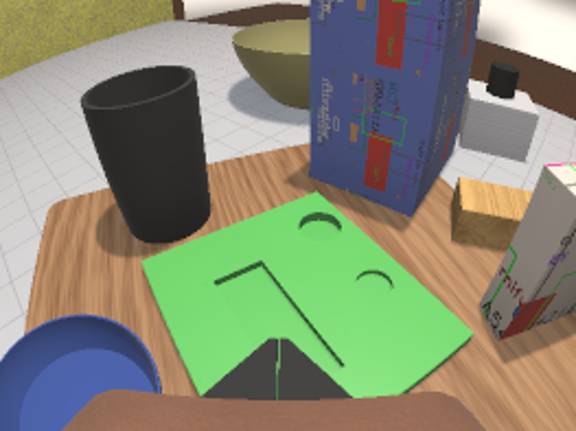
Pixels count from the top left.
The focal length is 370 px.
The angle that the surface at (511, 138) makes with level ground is 90°.
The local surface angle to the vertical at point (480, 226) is 0°.
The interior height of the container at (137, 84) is 3.7 inches.
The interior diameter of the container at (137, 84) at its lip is 2.5 inches.
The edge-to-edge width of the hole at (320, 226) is 1.1 inches.
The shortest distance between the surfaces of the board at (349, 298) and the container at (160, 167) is 0.5 inches.
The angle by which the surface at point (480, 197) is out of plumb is 90°.
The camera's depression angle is 40°.
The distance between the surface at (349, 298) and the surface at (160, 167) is 4.9 inches.
